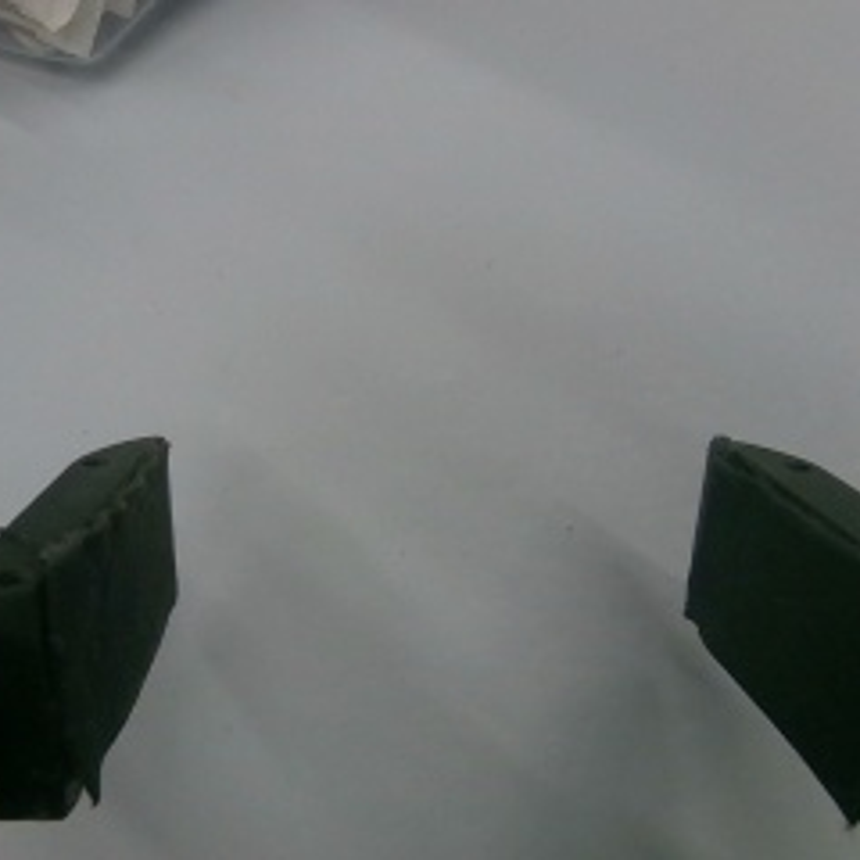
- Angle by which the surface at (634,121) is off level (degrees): 0
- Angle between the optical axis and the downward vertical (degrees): 28
